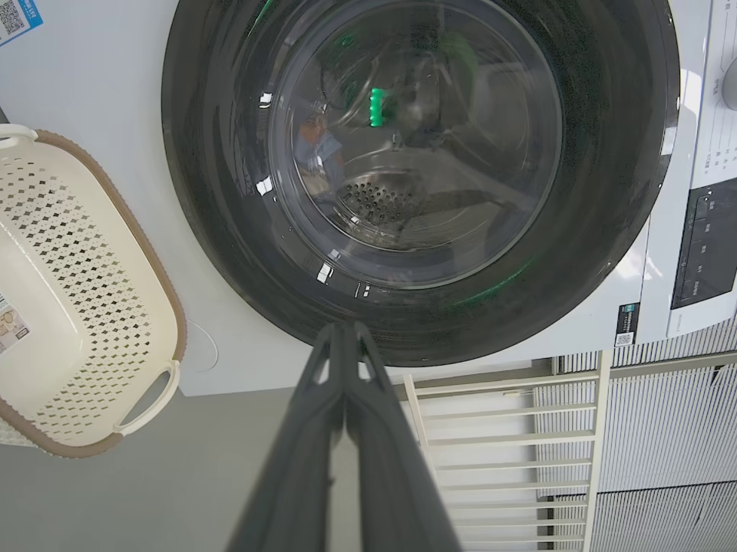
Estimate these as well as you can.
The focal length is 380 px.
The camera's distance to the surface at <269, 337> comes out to 514 millimeters.
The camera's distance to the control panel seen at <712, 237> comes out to 398 millimeters.
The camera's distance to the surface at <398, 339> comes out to 436 millimeters.
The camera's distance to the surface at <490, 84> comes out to 363 millimeters.
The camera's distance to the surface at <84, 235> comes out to 418 millimeters.
